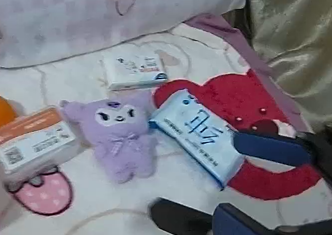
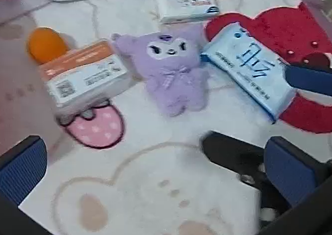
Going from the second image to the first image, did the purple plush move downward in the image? Yes
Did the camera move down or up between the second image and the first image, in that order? Up
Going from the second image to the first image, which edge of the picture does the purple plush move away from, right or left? Right
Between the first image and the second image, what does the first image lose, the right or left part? Left
